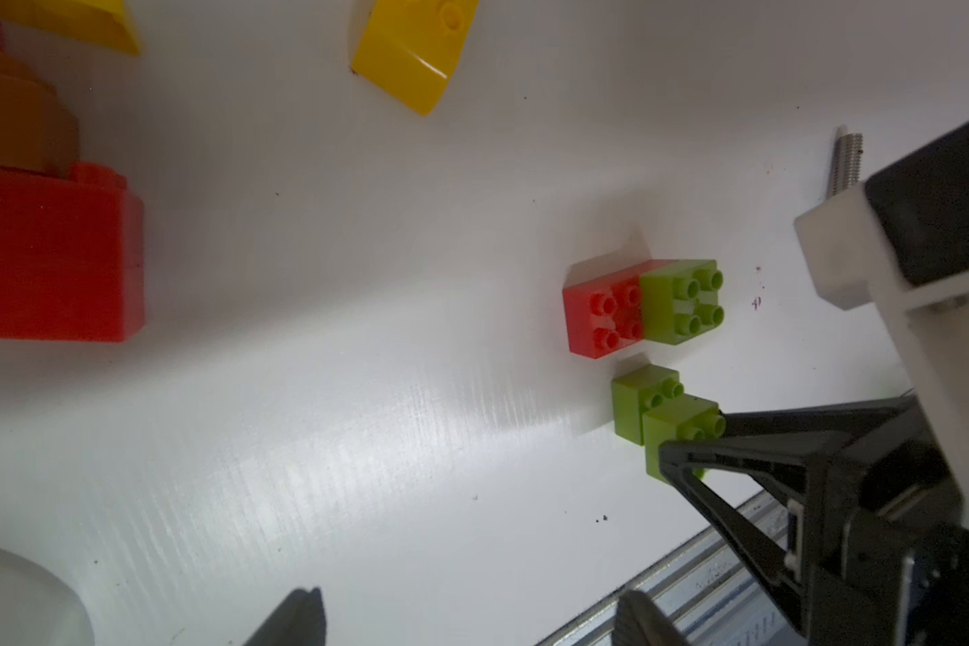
1. If the aim is to nudge the stepped red block @ (18, 279) so it ends up further from the curved yellow brick @ (420, 28), should the gripper contact the stepped red block @ (18, 279) on its left or right side from the camera's perspective?
right
2. Sweeping the curved yellow brick @ (420, 28) farther from the stepped red block @ (18, 279): fingers go on which side of the curved yellow brick @ (420, 28), right or left, in the camera view?
left
3. If someone denied that the threaded grey metal bolt @ (848, 162) is nearer the camera than the curved yellow brick @ (420, 28), would they be right or wrong?
right
